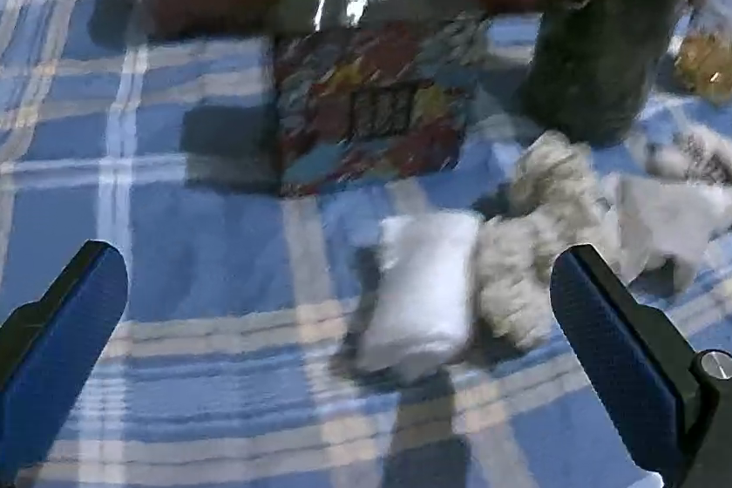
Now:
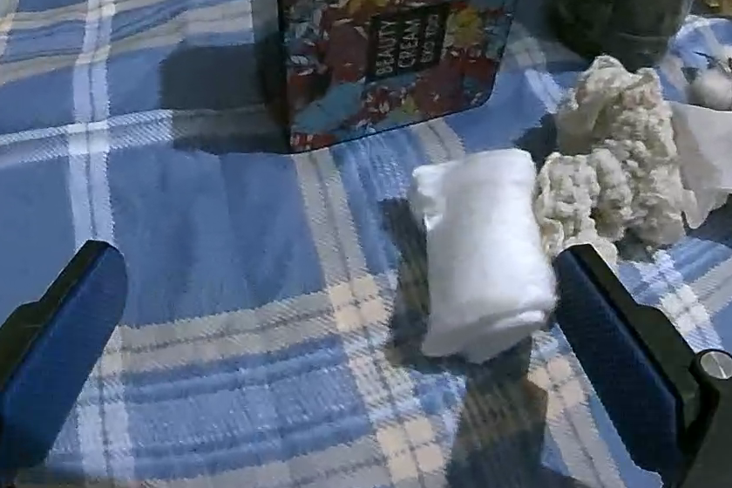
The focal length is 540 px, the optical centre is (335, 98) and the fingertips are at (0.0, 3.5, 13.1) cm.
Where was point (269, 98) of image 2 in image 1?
[272, 151]
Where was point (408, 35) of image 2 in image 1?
[381, 107]
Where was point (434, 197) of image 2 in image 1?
[393, 244]
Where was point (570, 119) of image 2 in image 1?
[515, 187]
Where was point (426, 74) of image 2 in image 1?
[398, 140]
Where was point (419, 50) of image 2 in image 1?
[391, 119]
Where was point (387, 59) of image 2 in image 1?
[364, 126]
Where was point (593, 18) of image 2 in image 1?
[559, 97]
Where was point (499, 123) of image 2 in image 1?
[464, 185]
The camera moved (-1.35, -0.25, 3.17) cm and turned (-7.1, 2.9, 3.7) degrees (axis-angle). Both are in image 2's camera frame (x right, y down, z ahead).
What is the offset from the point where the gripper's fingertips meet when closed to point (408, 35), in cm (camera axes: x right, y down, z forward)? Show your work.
Match in image 1: (381, 107)
Lens distortion: small
Without the rotation = (381, 107) rotated by (7.1, -2.9, -3.7) degrees = (352, 38)
Parallax in x = 352 - 408 = -56 px
Pixels from centre = 352 - 335 = 17 px
Depth = (focal length × move right - pixels from centre × move ahead) / parallax = (540 × (-1.35) - 17 × 3.17) / (-56) = (-729 - 53.89) / (-56) = -782.89 / (-56) = 14.0 cm
Right of the camera = (x - centre x) × depth / focal length = (408 - 335) × 14.0 / 540 = 1.9 cm
Down from the camera = (y - centre y) × depth / focal length = (35 - 98) × 14.0 / 540 = -1.6 cm
Offset = (right, down, depth) - fingertips = (1.9, -1.6, 14.0) - (0.0, 3.5, 13.1) = (1.9, -5.1, 0.9) cm
Between the fingers? no
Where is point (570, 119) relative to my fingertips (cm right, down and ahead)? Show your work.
Match in image 1: (515, 187)
Lens distortion: noticeable, but triangulation still works here
Without the rotation = (515, 187) rotated by (7.1, -2.9, -3.7) degrees = (486, 108)
Parallax in x = 486 - 570 = -84 px
Pixels from centre = 486 - 335 = 151 px
Depth = (focal length × move right - pixels from centre × move ahead) / parallax = (540 × (-1.35) - 151 × 3.17) / (-84) = (-729 - 478.67) / (-84) = -1207.67 / (-84) = 14.4 cm
Right of the camera ≈ 6.7 cm
Down from the camera ≈ 0.6 cm
Offset = (right, down, depth) - fingertips = (6.7, 0.6, 14.4) - (0.0, 3.5, 13.1) = (6.7, -2.9, 1.3) cm
Between the fingers? no
